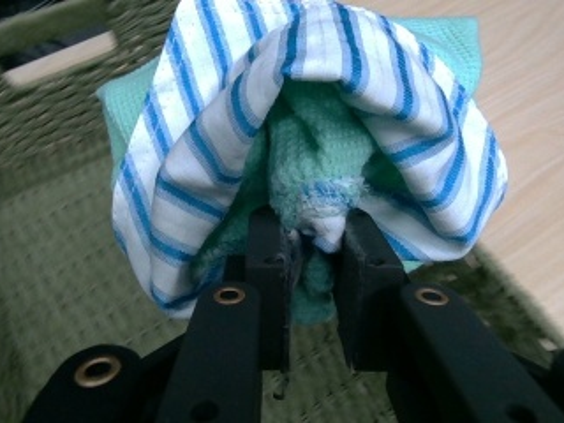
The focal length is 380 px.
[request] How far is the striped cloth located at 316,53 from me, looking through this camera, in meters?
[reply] Approximately 0.074 m.
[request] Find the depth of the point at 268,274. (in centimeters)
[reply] About 7.6 cm from the camera.
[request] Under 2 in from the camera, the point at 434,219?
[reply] No
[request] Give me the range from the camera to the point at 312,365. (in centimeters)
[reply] 25.8 cm.
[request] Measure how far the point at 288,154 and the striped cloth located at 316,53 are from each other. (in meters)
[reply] Estimated: 0.026 m.
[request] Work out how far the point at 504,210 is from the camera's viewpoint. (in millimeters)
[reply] 315 mm from the camera.
